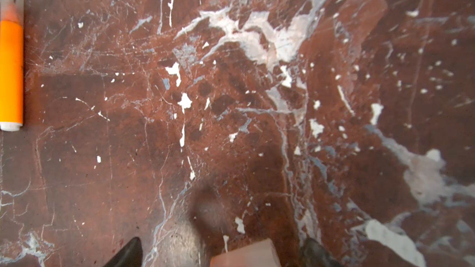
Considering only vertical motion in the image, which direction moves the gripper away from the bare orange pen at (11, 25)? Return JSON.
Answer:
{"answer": "down"}
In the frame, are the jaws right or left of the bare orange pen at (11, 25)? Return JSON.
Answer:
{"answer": "right"}
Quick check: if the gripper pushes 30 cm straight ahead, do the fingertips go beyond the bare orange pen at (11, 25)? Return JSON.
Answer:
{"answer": true}
